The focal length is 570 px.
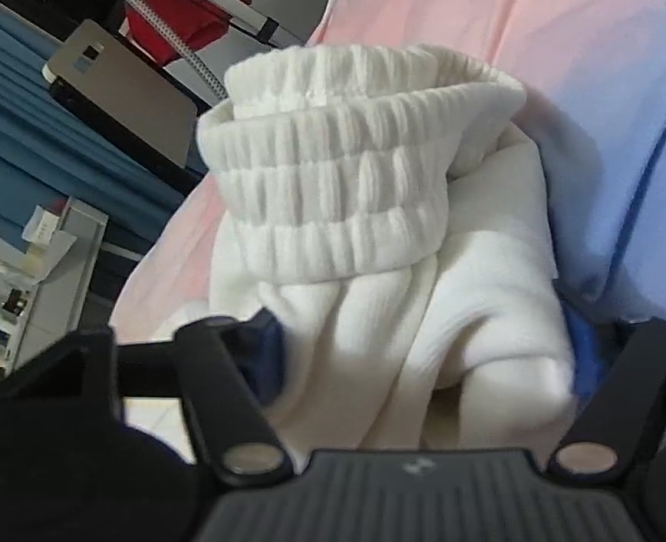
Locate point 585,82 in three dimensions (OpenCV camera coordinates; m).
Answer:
(0.118, -0.086, 0.238)

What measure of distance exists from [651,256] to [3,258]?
239.7 cm

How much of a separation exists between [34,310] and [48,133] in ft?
2.267

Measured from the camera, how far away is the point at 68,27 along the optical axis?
1931mm

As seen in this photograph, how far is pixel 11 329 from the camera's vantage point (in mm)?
1761

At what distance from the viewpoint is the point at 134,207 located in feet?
6.856

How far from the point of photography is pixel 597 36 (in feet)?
0.790

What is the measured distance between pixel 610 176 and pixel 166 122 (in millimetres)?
1186

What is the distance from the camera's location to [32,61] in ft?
5.552

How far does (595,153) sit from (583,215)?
2.9 centimetres

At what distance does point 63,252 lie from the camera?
1744 mm

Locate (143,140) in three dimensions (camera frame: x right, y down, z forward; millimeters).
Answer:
(-399, -253, 1122)

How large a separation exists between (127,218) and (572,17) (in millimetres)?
2078

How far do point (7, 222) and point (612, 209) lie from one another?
2.412 metres

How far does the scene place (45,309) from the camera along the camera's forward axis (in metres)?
1.610

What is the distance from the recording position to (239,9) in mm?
1141

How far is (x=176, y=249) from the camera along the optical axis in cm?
65.3

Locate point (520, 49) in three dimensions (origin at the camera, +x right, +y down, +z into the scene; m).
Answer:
(0.104, -0.123, 0.289)
